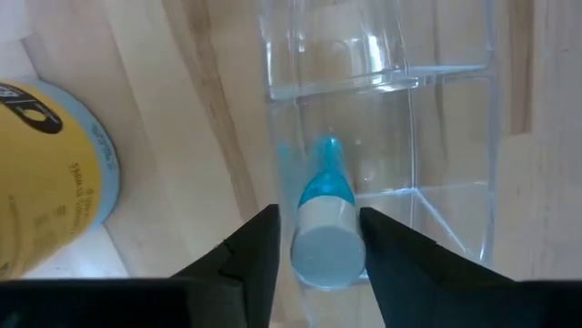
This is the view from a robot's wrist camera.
What's the camera's distance to the white cap? Report lengths in cm. Don't guess: give "None" if it isn't shown.
8.1
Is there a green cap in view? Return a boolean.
false
